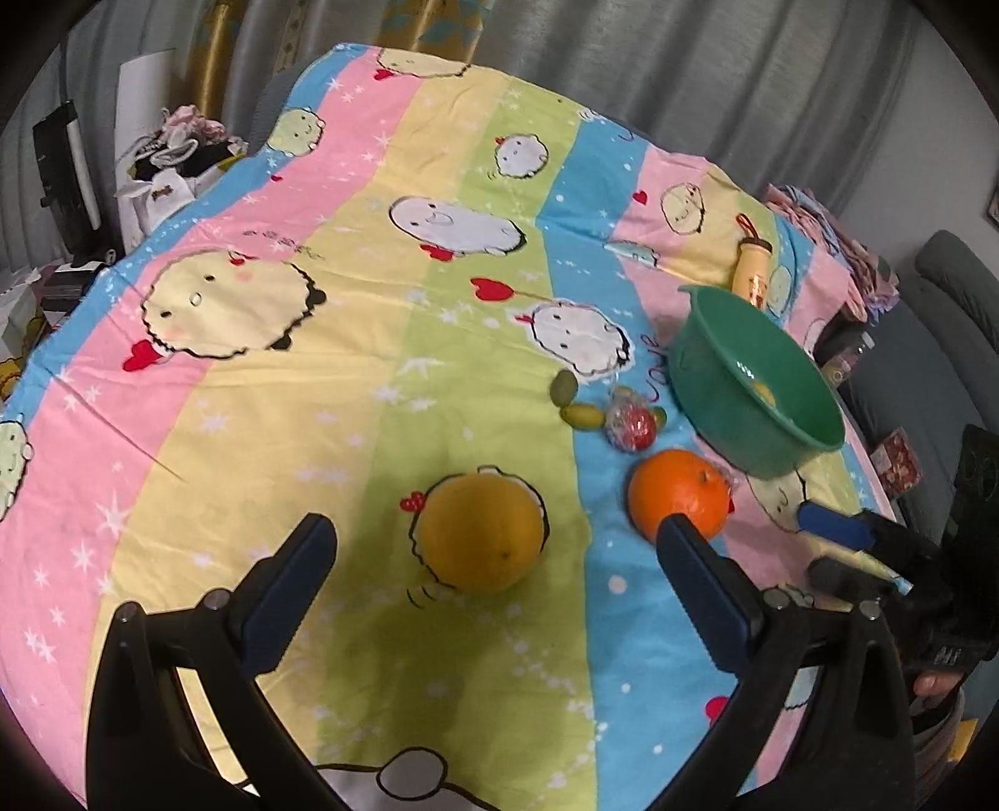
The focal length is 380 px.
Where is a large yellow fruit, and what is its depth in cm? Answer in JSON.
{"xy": [480, 530], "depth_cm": 13.7}
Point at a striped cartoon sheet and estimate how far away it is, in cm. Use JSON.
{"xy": [351, 327], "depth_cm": 25.0}
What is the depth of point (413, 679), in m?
0.125
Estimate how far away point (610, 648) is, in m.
0.158
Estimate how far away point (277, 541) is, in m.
0.148
